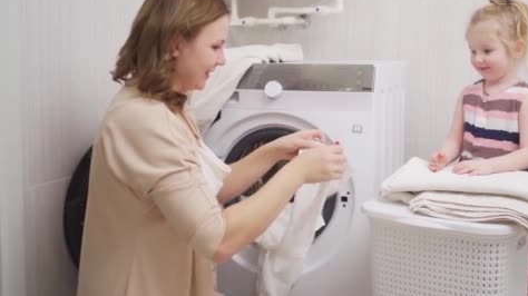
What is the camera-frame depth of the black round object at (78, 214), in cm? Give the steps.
Edges: (89, 147), (75, 267)
Actual span across the line of sight: about 30.2 cm
Span in pixels = sqrt((89 - 75)^2 + (267 - 147)^2) = 121 px
Focal length: about 630 px
Distance = focal length * actual span / span in pixels = 630 * 30.2 / 121 = 157.2 cm
